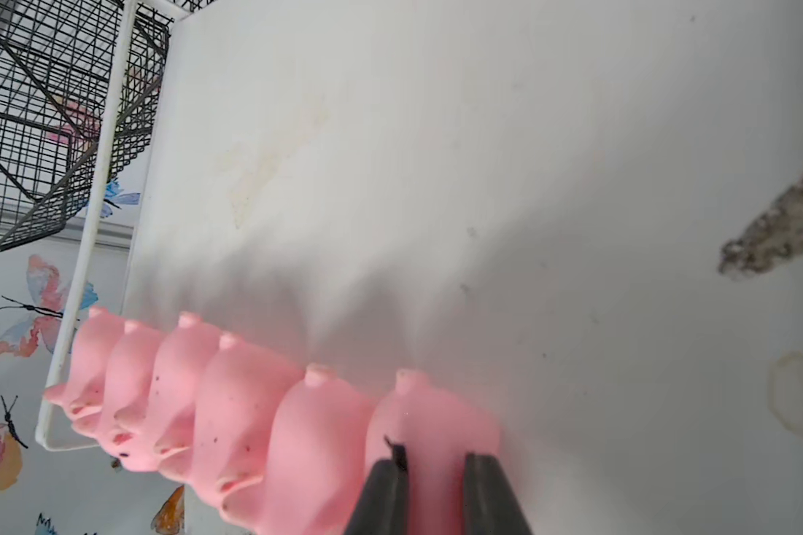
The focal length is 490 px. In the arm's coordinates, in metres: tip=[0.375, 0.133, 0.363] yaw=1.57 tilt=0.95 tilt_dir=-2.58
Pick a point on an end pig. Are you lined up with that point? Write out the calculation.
End pig: at (430, 428)
Spot straight below the gripper: (425, 490)
Gap right in the image ≈ 0.001 m
Gap up in the image ≈ 0.010 m
Image right, in the arm's axes = (cos(yaw), sin(yaw)) = (cos(1.57), sin(1.57)) = (0.001, 1.000)
Image up, in the arm's axes = (-sin(yaw), cos(yaw)) = (-1.000, 0.001)
Move = gap right × image right + gap up × image up = 0.001 × (0.001, 1.000) + 0.010 × (-1.000, 0.001) = (-0.010, 0.001) m
Goal = tip + move = (0.375, 0.133) + (-0.010, 0.001) = (0.365, 0.134) m
Length of the move = √((-0.010)² + 0.001²) = 0.010 m
Lined up (within 0.02 m)? 0.010 < 0.02, so yes
